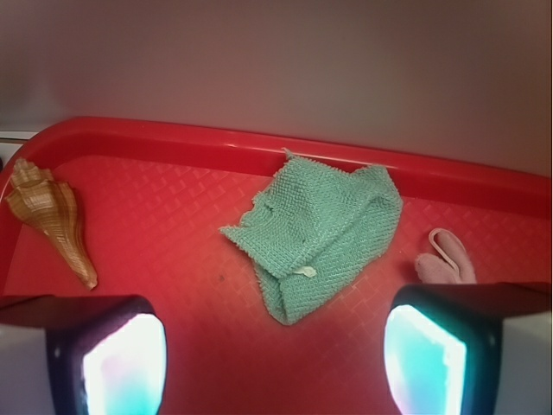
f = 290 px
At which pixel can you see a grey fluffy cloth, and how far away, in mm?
Not found
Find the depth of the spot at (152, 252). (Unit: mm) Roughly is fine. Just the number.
160
